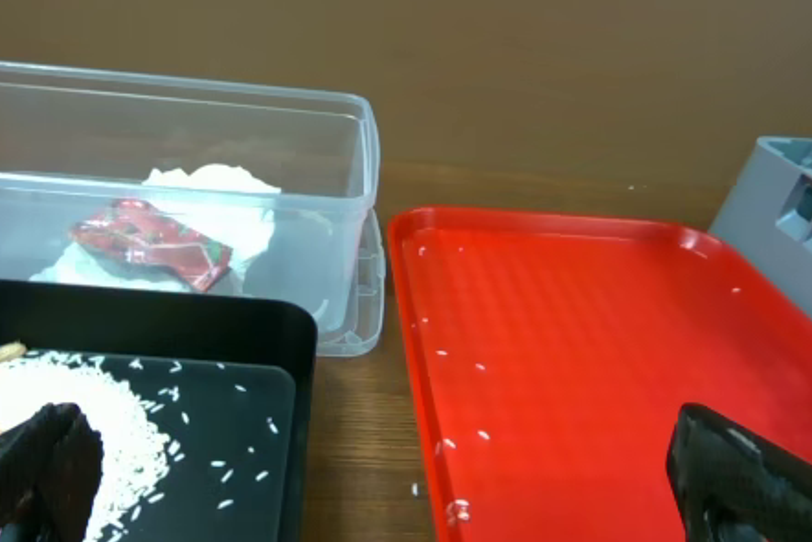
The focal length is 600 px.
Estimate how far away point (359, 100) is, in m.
0.445
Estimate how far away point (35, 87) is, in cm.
42.9
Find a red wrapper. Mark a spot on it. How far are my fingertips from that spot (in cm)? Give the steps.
Where the fingertips would meet: pixel (380, 435), depth ≈ 9.5 cm
Red wrapper: pixel (129, 234), depth ≈ 31.9 cm
Ahead = object depth - fingertip depth = 31.9 - 9.5 = 22.4 cm
Right of the fingertips ≈ -13.7 cm
Down from the fingertips ≈ -2.8 cm
Distance = sqrt(ahead^2 + right^2 + down^2) = sqrt(22.4^2 + (-13.7)^2 + (-2.8)^2) = 26.4 cm
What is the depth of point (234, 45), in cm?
55.7
